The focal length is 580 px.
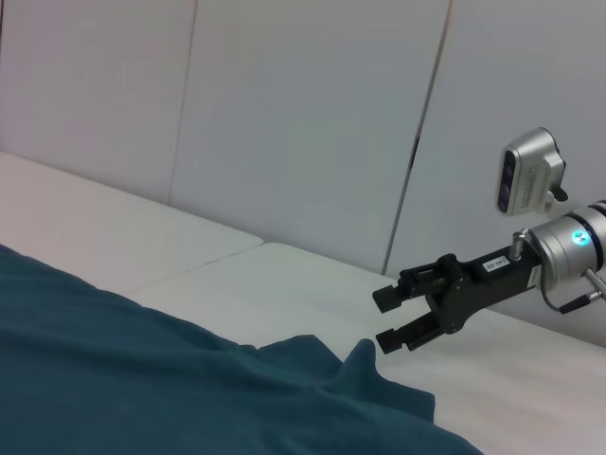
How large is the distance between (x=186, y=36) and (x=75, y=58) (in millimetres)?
220

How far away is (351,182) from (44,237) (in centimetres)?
41.8

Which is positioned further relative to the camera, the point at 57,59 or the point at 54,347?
the point at 57,59

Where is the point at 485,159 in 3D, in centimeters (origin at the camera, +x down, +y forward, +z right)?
(-9.5, 77.1, 25.1)

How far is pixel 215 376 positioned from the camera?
448 mm

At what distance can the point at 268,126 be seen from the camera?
2.884 ft

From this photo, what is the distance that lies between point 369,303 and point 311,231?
0.670 ft

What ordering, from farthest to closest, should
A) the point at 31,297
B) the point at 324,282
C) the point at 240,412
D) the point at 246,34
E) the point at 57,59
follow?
the point at 57,59
the point at 246,34
the point at 324,282
the point at 31,297
the point at 240,412

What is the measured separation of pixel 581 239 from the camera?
1.700 feet

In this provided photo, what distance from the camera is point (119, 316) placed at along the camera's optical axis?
526 mm

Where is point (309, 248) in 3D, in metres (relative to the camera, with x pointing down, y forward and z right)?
(0.027, 0.887, 0.019)

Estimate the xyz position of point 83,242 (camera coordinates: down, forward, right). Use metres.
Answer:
(0.013, 0.715, -0.262)

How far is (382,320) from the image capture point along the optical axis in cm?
66.4

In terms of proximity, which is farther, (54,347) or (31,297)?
(31,297)

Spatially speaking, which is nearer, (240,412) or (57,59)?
(240,412)

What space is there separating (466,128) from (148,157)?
0.52m

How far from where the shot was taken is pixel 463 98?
2.519ft

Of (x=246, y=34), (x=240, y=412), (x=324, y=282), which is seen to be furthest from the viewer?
(x=246, y=34)

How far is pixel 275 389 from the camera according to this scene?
0.45 metres

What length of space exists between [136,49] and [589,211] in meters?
0.72

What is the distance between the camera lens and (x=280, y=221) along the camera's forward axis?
899 mm

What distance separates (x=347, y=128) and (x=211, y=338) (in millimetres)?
431

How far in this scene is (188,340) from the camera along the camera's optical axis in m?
0.51
